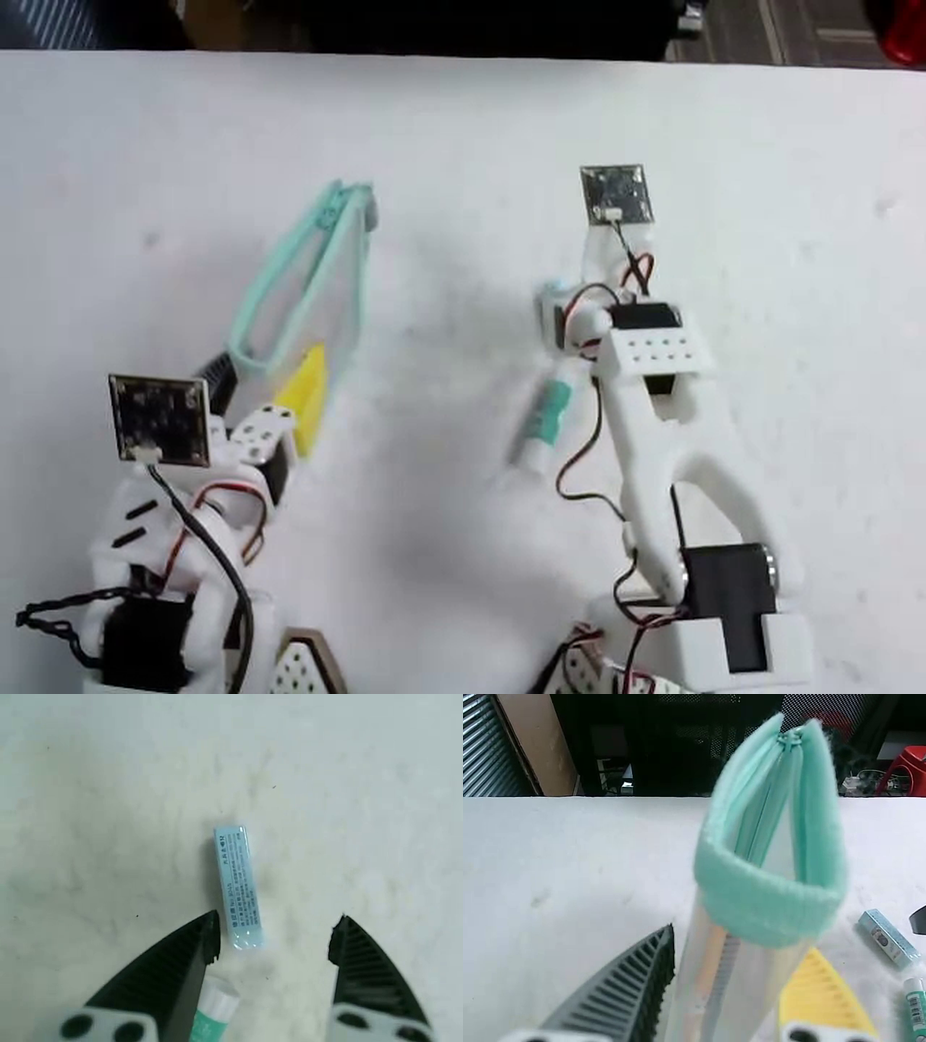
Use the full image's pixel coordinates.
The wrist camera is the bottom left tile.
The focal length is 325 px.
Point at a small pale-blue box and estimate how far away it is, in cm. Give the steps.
Position in the image: (237, 886)
Endpoints: (229, 826), (247, 948)
Span in the image = sqrt((247 - 229)**2 + (948 - 826)**2) = 123 px
Actual span ~ 6.2 cm
Depth = focal length * actual span / span in the image = 325 * 6.2 / 123 = 16.4 cm
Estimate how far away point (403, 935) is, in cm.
17.4
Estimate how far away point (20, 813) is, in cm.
18.4
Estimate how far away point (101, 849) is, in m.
0.181
